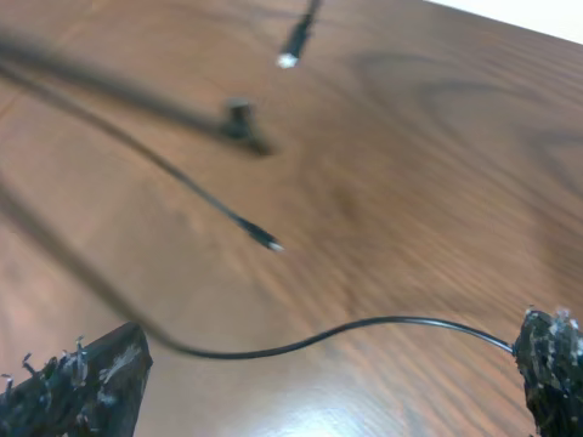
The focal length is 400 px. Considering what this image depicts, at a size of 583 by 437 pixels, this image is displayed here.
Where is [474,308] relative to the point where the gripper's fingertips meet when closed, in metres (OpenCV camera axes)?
(0.132, 0.034, 0.194)

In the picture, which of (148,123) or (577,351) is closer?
(577,351)

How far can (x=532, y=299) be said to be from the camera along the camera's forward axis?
275mm

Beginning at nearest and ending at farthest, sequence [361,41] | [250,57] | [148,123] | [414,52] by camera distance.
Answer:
[414,52] → [361,41] → [250,57] → [148,123]

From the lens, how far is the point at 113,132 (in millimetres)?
550

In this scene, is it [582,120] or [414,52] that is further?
[414,52]

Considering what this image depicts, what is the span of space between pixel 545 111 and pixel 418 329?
21.6 centimetres

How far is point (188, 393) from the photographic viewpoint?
0.362 m

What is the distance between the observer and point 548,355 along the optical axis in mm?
82

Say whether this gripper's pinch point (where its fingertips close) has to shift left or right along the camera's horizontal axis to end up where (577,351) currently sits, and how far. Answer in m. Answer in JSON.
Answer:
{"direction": "right", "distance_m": 0.049}

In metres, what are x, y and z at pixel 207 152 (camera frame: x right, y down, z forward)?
(-0.097, -0.077, 0.465)

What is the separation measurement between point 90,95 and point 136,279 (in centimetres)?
33.1

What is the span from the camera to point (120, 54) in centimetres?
61.9

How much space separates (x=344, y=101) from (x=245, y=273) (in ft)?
0.669

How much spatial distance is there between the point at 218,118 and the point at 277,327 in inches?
10.32

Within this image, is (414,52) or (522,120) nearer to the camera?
(522,120)

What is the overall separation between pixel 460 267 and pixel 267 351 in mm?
178

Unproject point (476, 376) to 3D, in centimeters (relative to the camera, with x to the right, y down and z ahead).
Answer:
(13.3, 11.4, 27.3)

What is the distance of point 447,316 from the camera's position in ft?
0.968

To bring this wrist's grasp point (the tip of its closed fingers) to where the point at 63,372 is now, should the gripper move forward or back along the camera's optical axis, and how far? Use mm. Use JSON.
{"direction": "back", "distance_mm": 21}

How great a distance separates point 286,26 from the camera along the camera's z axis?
491mm

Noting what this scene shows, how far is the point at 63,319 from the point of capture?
1.505 ft

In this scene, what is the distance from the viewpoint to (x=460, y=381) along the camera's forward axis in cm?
27.6

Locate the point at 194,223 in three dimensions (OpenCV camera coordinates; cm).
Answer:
(-10.2, 0.6, 43.2)

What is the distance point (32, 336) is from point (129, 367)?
0.465m

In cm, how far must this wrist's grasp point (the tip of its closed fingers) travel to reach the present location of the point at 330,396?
24.1

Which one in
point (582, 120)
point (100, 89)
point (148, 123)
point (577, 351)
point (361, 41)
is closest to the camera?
point (577, 351)
